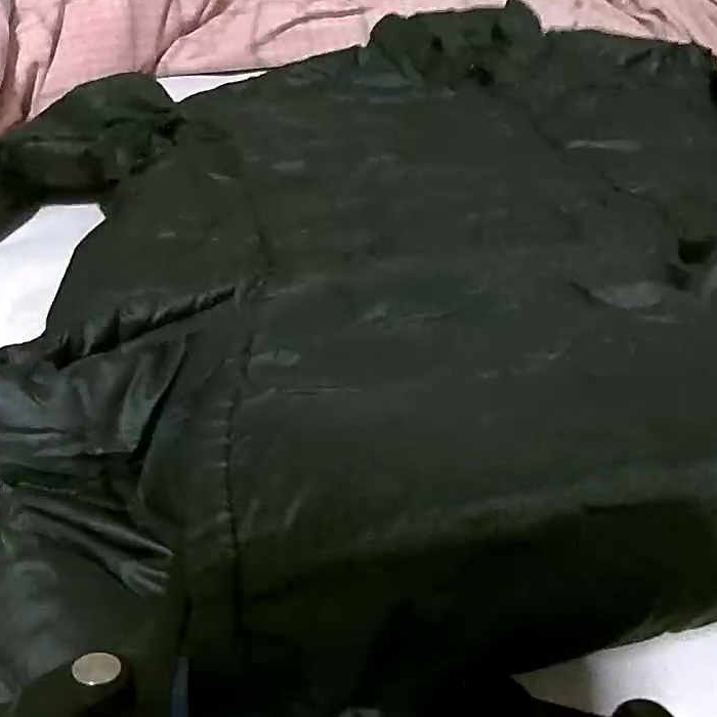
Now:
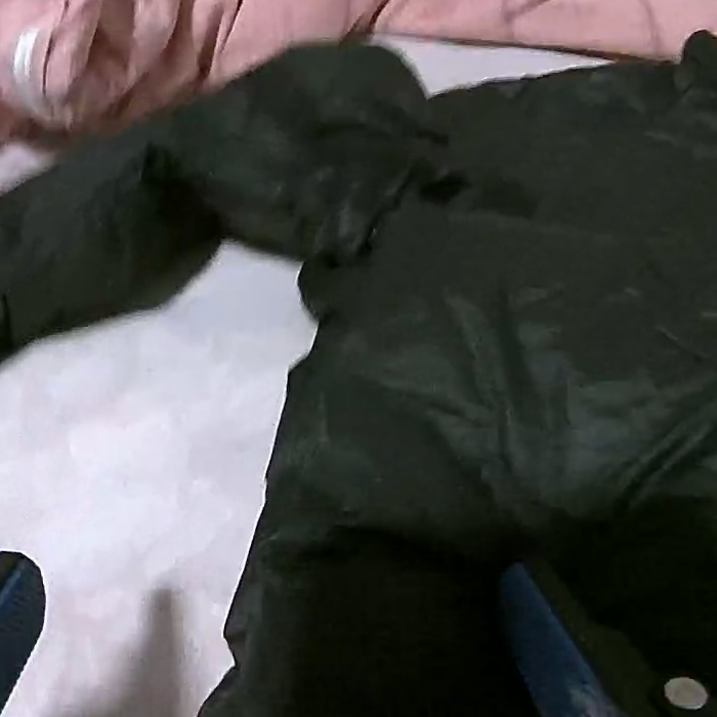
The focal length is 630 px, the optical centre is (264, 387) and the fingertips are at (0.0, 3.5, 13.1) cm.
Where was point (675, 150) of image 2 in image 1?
[352, 102]
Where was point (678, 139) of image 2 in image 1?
[356, 96]
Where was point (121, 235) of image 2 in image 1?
out of view
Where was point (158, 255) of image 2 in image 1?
out of view
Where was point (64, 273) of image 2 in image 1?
out of view
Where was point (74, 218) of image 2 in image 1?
out of view
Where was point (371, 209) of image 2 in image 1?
[134, 148]
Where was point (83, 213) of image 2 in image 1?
out of view
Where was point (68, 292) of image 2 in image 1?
out of view
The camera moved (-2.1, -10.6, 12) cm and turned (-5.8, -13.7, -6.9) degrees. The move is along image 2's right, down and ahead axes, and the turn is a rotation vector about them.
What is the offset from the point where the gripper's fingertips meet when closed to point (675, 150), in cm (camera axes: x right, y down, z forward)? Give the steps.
Same point in image 1: (352, 102)
Lens distortion: too large to triangulate
Depth by eye ≈ 22.8 cm
Right of the camera ≈ 18.8 cm
Down from the camera ≈ -10.9 cm
Offset = (right, down, depth) - fingertips = (18.8, -10.9, 22.8) - (0.0, 3.5, 13.1) = (18.8, -14.4, 9.7) cm
Between the fingers? no
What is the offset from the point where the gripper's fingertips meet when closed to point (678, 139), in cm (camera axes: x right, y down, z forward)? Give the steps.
Same point in image 1: (356, 96)
Lens distortion: too large to triangulate
Depth by eye ≈ 23.2 cm
Right of the camera ≈ 19.5 cm
Down from the camera ≈ -11.7 cm
Offset = (right, down, depth) - fingertips = (19.5, -11.7, 23.2) - (0.0, 3.5, 13.1) = (19.5, -15.2, 10.1) cm
Between the fingers? no
